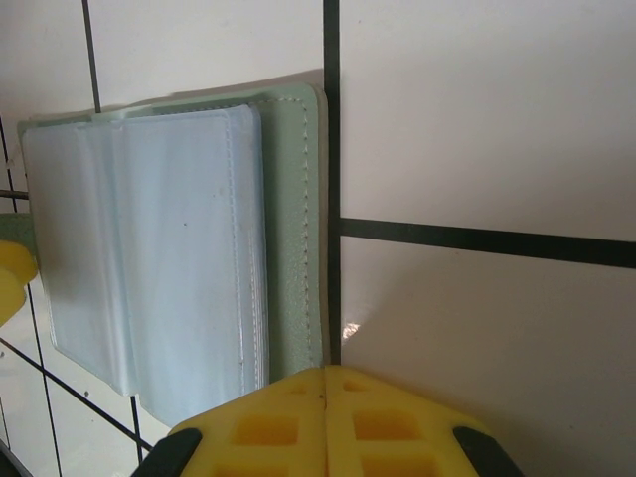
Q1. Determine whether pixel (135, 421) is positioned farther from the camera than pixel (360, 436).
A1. yes

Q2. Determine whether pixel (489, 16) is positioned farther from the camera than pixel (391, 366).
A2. no

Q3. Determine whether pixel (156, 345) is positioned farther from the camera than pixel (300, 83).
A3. yes

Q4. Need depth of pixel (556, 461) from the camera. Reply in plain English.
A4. 6.8 cm.

